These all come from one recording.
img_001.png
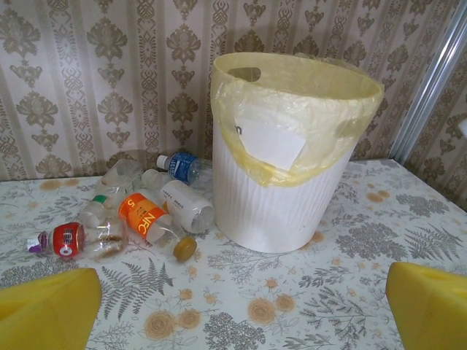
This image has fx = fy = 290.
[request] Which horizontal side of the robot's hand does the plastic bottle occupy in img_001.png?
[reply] Left.
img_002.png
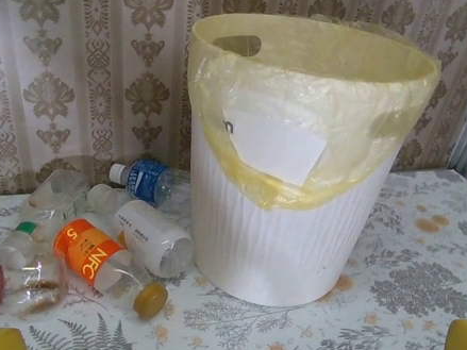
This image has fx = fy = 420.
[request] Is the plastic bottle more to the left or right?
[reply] Left.
